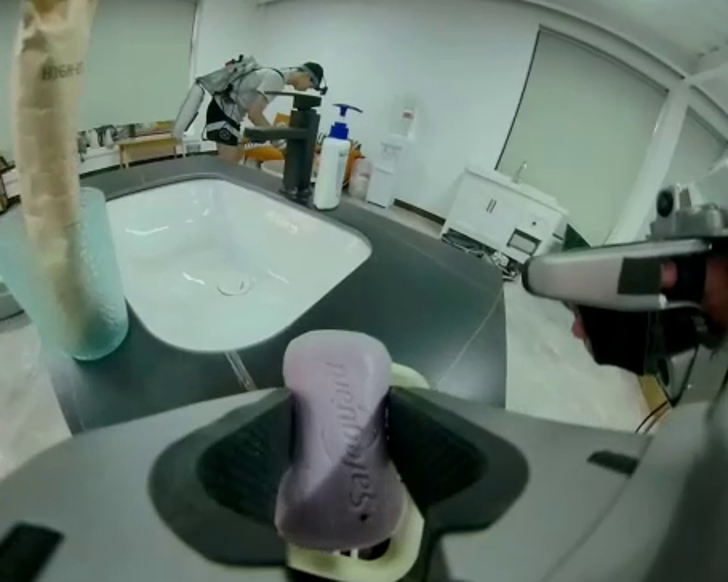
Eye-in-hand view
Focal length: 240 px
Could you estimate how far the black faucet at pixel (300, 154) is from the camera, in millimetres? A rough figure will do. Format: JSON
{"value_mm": 363}

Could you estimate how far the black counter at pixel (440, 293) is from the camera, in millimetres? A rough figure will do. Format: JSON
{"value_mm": 269}

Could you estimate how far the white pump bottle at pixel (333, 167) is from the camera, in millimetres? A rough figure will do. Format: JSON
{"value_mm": 339}

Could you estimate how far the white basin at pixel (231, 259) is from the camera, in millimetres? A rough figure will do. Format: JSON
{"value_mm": 414}

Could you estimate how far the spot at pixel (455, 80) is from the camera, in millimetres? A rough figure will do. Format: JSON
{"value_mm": 1968}

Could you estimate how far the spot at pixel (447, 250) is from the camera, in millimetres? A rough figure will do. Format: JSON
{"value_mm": 375}

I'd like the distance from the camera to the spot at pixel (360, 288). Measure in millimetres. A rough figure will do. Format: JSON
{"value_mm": 239}

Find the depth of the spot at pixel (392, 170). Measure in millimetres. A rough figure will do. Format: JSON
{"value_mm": 2528}

